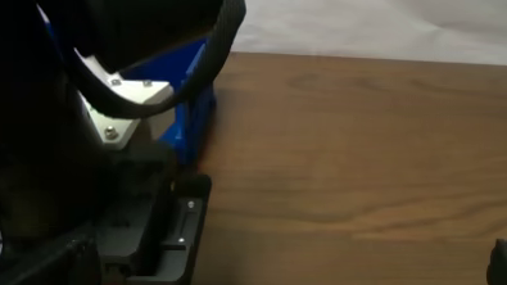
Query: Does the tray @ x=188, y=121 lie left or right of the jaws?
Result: left
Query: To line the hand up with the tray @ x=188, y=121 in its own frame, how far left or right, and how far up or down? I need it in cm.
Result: left 9.8; down 10.3
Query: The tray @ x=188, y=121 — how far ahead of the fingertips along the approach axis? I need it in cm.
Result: 23.7
